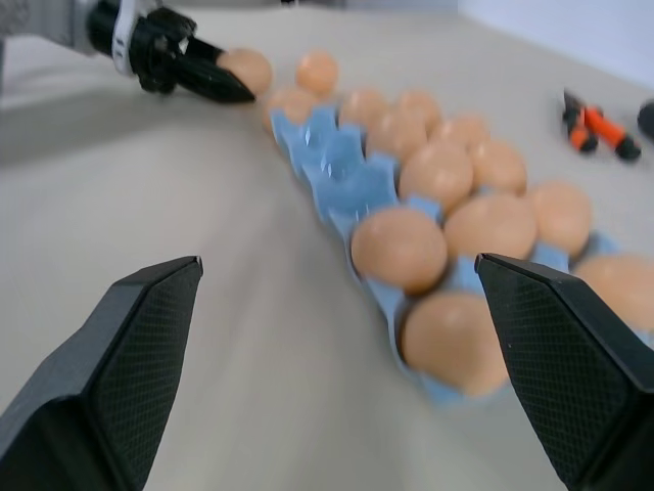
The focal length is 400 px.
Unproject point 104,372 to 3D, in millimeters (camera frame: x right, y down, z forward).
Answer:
(-31, 19, 58)

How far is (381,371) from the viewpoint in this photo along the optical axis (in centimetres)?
18.0

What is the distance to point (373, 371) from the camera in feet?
0.589

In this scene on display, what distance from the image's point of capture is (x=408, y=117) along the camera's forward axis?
10.70 inches

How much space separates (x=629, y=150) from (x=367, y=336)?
1.140ft

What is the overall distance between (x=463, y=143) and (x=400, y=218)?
11.9 cm

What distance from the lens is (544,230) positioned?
0.212m

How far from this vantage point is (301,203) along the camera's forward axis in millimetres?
270

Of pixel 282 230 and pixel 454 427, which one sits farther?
pixel 282 230

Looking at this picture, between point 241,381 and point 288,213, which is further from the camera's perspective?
point 288,213

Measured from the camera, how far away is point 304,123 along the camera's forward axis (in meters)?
0.312

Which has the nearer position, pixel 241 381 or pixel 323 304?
pixel 241 381

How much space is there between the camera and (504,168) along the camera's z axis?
0.802 feet

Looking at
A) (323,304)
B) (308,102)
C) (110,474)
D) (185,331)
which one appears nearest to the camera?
(110,474)

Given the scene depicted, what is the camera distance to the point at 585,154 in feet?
1.246

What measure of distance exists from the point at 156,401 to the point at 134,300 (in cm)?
2.0

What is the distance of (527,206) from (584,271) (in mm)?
41

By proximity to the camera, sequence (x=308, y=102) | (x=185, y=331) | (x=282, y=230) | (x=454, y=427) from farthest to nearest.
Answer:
(x=308, y=102), (x=282, y=230), (x=454, y=427), (x=185, y=331)

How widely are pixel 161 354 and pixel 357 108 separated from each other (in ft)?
0.851

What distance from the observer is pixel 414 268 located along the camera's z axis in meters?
0.181

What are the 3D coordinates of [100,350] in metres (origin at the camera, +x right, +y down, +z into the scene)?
(-0.033, 0.016, 0.060)

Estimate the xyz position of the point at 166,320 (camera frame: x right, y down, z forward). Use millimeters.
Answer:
(-30, 15, 79)

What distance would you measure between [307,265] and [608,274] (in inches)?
5.76
